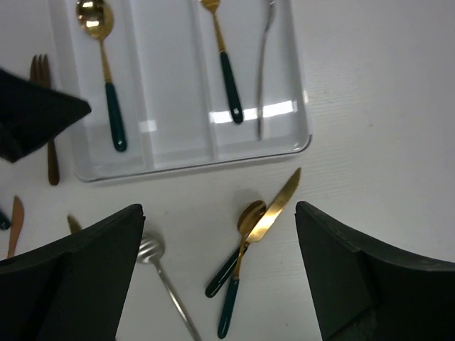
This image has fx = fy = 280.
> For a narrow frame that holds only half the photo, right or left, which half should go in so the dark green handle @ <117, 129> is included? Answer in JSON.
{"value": "left"}
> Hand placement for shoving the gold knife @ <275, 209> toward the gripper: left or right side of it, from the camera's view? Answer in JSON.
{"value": "right"}
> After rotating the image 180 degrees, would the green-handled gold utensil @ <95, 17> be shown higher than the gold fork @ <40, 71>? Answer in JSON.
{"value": "no"}
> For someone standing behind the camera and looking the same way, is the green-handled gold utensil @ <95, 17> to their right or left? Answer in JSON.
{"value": "left"}
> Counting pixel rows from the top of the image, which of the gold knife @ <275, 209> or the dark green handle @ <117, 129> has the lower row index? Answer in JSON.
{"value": "the dark green handle"}
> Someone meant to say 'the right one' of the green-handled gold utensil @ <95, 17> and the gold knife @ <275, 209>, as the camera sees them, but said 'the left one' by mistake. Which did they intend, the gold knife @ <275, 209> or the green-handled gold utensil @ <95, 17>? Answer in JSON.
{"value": "the gold knife"}
